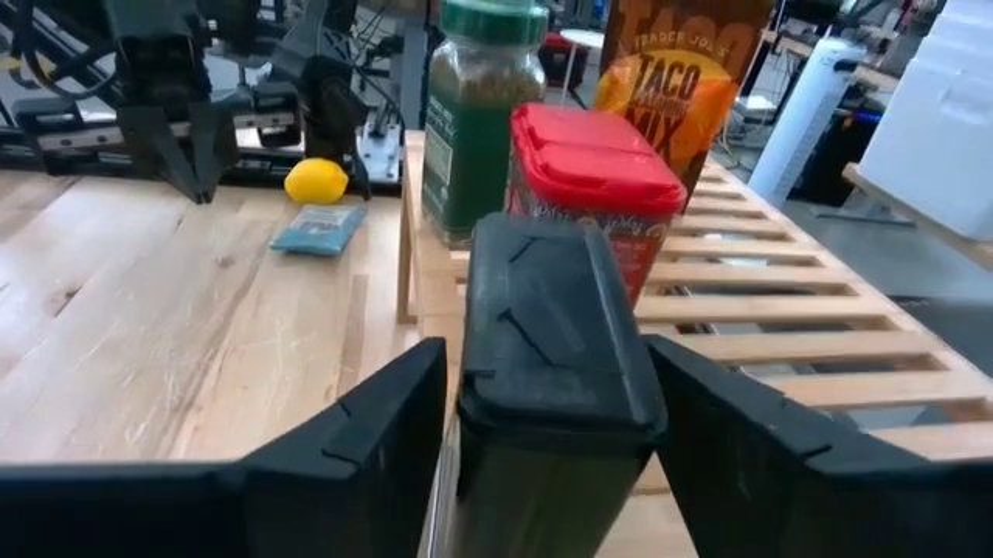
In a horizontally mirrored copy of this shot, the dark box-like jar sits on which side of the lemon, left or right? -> left
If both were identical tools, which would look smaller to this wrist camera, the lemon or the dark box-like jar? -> the lemon
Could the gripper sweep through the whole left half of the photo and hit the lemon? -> yes
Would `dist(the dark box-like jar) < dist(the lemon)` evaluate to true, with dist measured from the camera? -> yes
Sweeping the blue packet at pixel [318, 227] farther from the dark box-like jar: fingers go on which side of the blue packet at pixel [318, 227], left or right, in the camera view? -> right
